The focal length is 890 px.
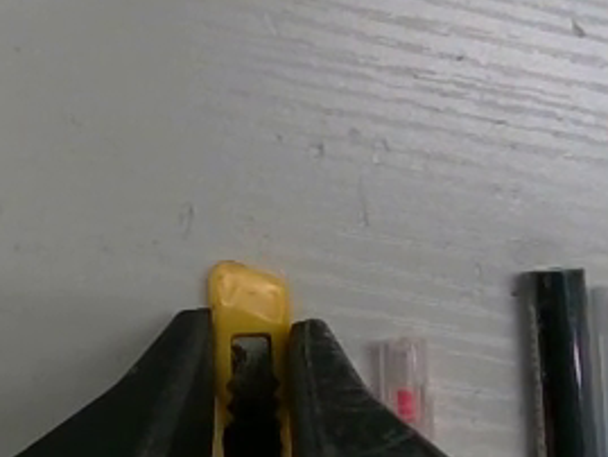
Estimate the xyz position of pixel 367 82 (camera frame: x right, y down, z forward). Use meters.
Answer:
(0.011, -0.025, 0.153)

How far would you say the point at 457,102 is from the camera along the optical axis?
0.154 metres

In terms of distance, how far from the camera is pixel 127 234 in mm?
151

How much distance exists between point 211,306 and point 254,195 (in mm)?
20

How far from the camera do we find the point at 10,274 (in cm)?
15.1

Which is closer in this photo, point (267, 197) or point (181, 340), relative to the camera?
point (181, 340)

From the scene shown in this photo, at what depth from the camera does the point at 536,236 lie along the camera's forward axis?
6.05 inches

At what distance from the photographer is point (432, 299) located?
153mm

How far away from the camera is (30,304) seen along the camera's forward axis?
15.1cm

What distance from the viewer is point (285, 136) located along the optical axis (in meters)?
0.153

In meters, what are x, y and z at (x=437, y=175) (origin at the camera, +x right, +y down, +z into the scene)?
(0.023, -0.009, 0.153)

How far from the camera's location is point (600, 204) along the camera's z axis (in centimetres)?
15.4

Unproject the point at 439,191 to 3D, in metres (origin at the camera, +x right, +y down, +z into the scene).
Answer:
(0.023, -0.006, 0.153)

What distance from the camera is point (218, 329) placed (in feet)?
0.483

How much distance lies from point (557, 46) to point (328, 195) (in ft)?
0.156

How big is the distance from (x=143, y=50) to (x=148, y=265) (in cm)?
3.7

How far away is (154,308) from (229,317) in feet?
0.045

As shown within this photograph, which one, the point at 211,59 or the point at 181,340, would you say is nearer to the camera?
the point at 181,340
